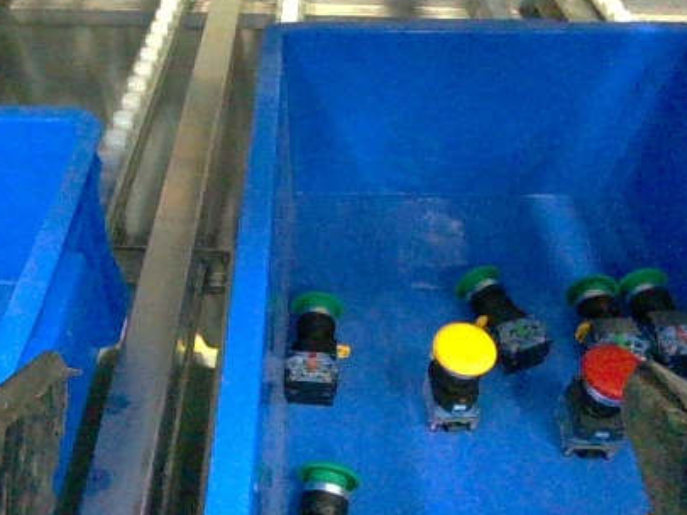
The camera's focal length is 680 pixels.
Input: how far away is the point at column 251, row 321 from the camera in this shot
Output: Its depth is about 32.4 cm.
Input: Please compare the point at column 362, row 187 and the point at column 525, row 420 and say which is nearer to the camera.
Output: The point at column 525, row 420 is in front.
Input: What distance separates the point at column 645, row 5 from the camera?
Output: Maybe 98.4 cm.
Input: What's the camera depth reading for the point at column 31, row 383?
Output: About 8.9 cm from the camera.
Input: What's the distance between the point at column 564, row 341 and the point at column 251, row 321?
Output: About 30.2 cm, straight-line.
